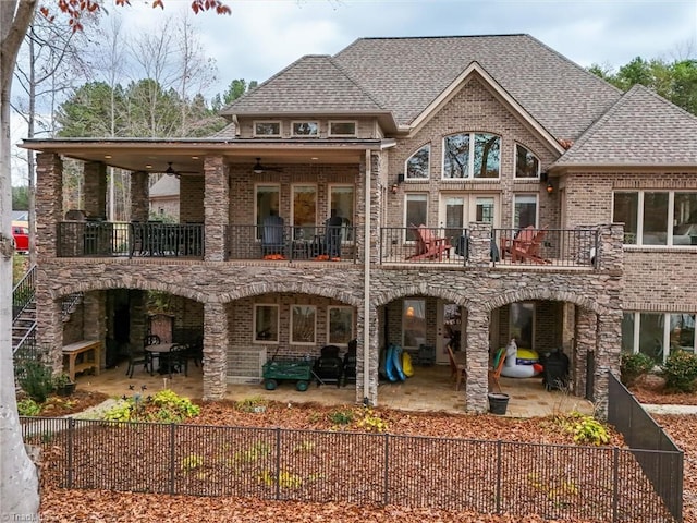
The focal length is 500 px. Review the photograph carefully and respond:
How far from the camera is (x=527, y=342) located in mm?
15961

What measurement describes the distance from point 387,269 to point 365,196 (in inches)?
72.7

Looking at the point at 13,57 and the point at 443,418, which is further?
the point at 443,418

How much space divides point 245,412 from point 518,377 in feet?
26.4

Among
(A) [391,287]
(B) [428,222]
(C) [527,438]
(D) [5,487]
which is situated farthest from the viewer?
(B) [428,222]

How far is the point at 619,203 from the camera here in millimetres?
14062

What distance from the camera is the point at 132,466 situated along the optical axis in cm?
832

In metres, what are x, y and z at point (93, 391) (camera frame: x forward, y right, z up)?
(12.98, -6.58, -3.35)

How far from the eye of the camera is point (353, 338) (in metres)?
15.0

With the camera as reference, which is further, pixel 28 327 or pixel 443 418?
pixel 28 327

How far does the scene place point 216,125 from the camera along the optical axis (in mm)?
33969

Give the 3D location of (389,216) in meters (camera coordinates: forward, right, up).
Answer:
(15.89, 1.29, 1.43)

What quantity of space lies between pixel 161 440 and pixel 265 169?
27.4ft

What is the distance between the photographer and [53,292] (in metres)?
12.9

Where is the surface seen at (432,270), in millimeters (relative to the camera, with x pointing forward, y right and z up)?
(11961, 2004, -220)

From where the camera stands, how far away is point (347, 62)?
1898 cm

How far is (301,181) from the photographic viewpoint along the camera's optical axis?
15.0 metres

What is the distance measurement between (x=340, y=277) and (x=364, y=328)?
1.38m

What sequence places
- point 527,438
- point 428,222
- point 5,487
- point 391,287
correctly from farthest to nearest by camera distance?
point 428,222 → point 391,287 → point 527,438 → point 5,487

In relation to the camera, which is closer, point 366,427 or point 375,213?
point 366,427

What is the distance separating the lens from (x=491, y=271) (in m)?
11.8

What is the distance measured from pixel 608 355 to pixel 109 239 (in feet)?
43.6

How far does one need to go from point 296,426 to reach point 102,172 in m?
10.1
